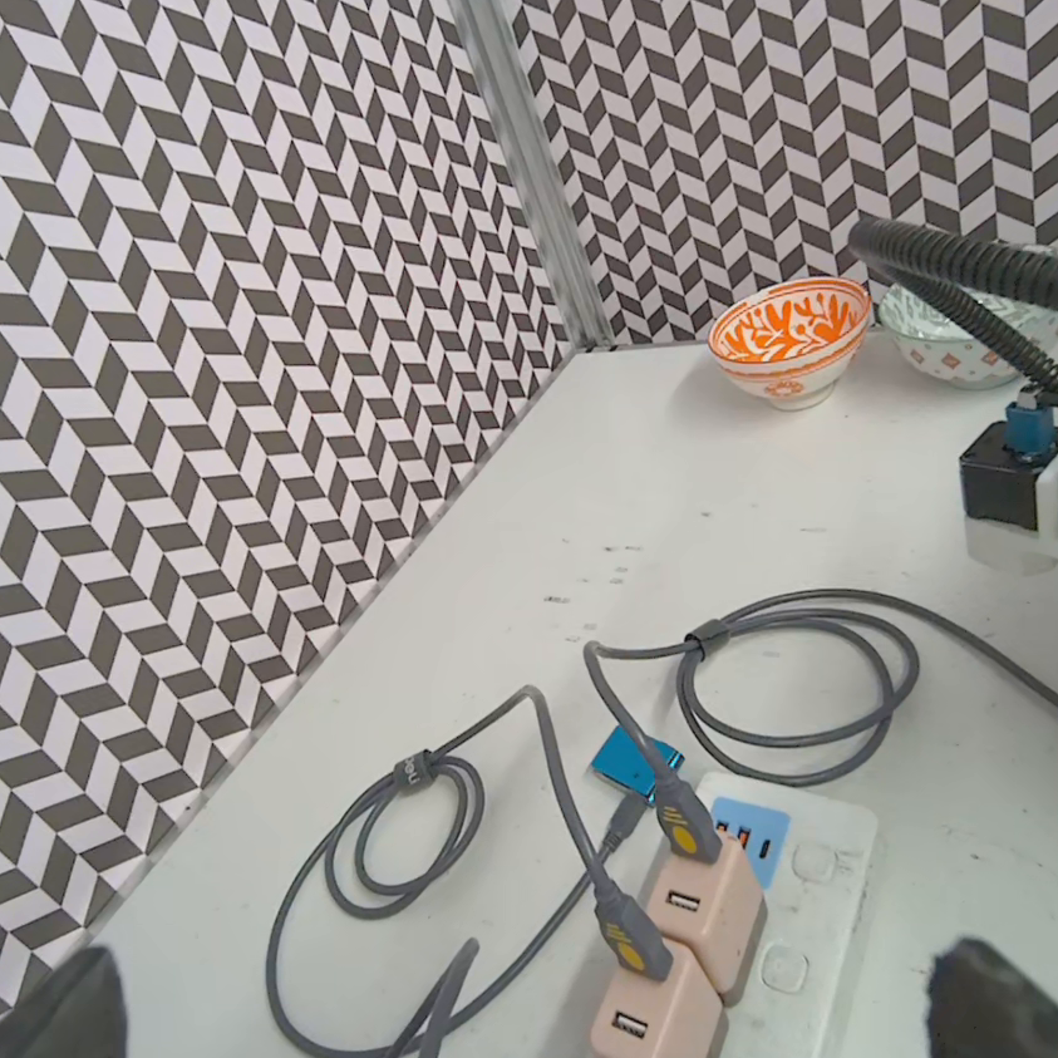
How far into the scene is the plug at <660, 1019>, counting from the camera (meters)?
0.283 meters
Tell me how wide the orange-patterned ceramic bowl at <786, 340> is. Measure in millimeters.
106 millimeters
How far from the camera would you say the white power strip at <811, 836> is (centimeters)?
35.8 centimeters
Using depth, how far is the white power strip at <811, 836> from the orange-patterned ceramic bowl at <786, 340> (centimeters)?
36.9 centimeters
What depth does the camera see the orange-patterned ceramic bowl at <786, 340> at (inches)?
24.6 inches
